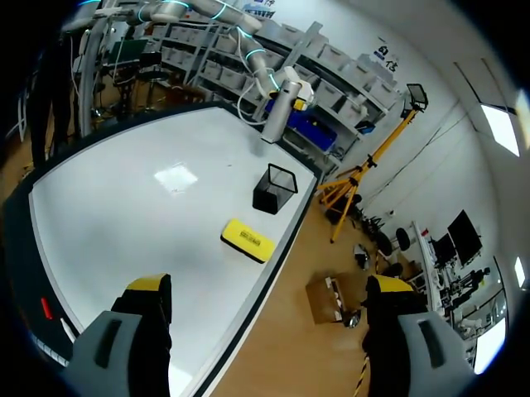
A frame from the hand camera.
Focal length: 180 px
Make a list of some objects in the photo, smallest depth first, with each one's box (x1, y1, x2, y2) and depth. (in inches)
- yellow whiteboard eraser: [221, 219, 275, 264], 13.6 in
- black mesh pen holder: [253, 164, 298, 214], 18.0 in
- gray storage bin: [369, 77, 398, 108], 48.1 in
- gray storage bin: [340, 60, 376, 88], 50.1 in
- gray storage bin: [294, 65, 320, 85], 56.3 in
- gray storage bin: [263, 50, 285, 70], 57.3 in
- gray storage bin: [339, 98, 368, 127], 59.1 in
- gray storage bin: [316, 80, 343, 108], 59.6 in
- gray storage bin: [204, 60, 222, 80], 68.8 in
- gray storage bin: [220, 67, 246, 90], 69.4 in
- yellow tripod: [317, 84, 428, 243], 77.3 in
- metal shelving rack: [158, 14, 388, 179], 82.6 in

